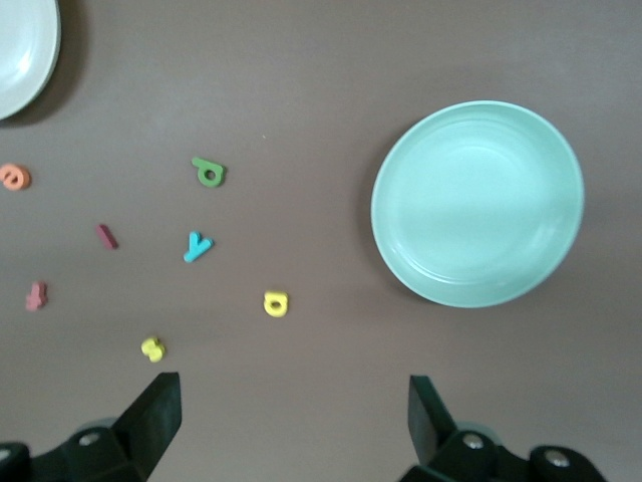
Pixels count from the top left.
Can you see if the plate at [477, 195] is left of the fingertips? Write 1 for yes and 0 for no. 0
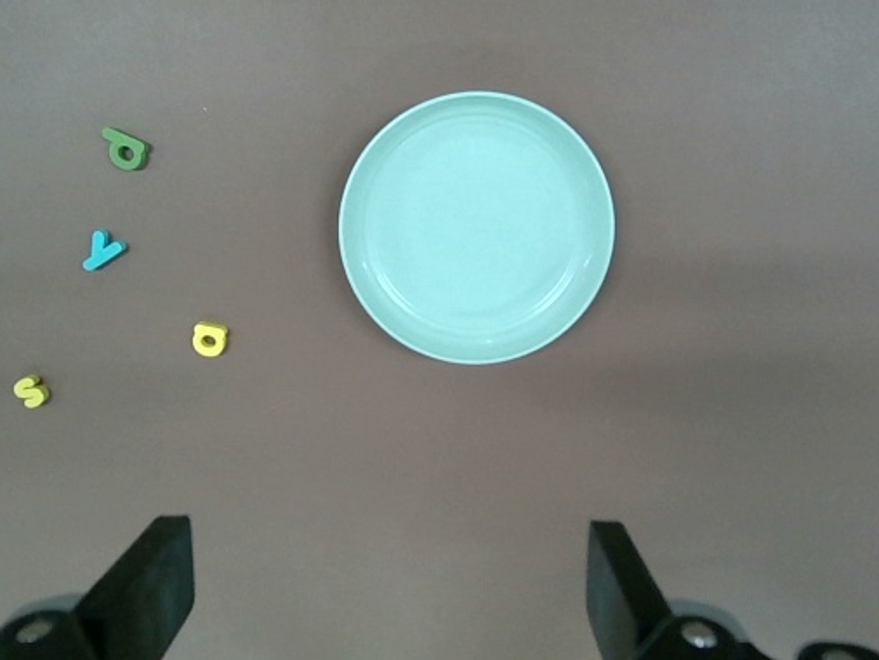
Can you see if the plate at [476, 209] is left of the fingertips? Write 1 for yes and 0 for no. 0
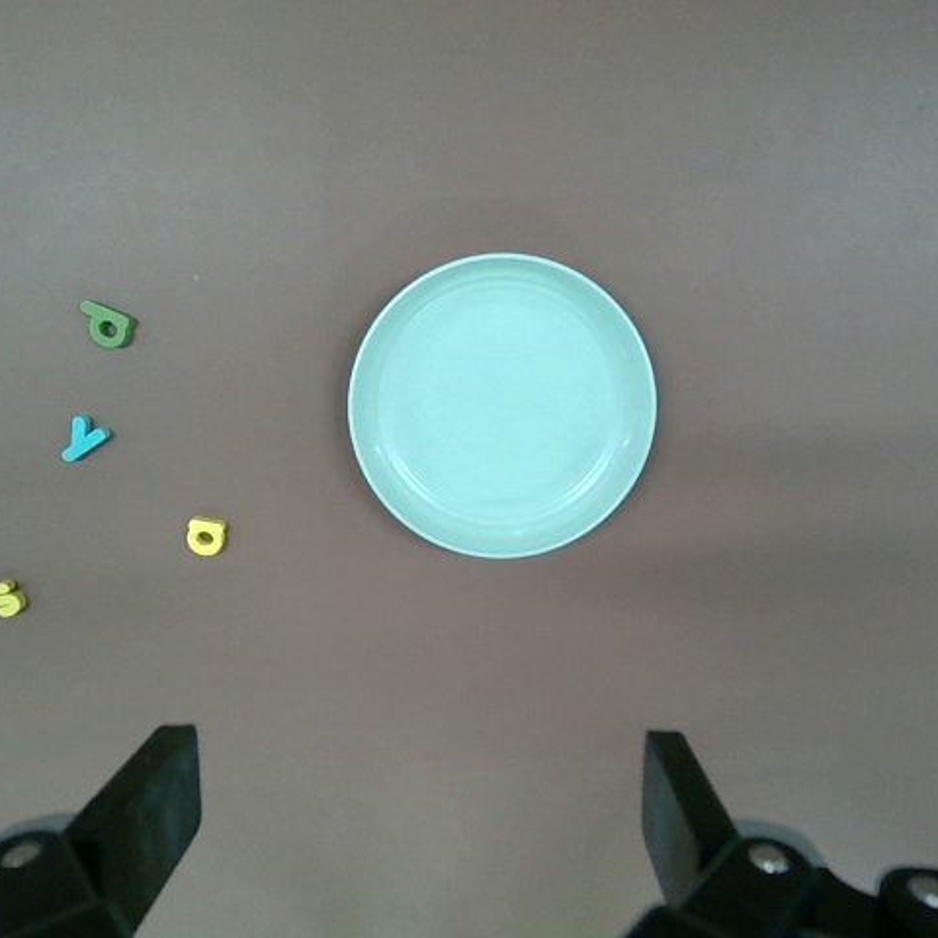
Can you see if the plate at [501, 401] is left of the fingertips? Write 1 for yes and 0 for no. 0
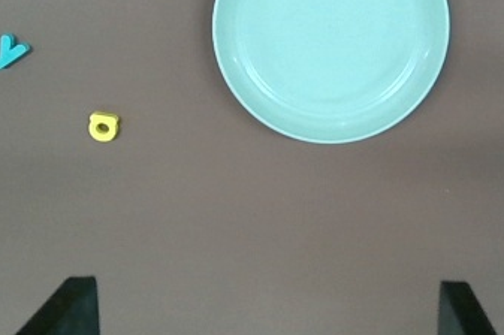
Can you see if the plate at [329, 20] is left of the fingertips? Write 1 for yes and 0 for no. 0
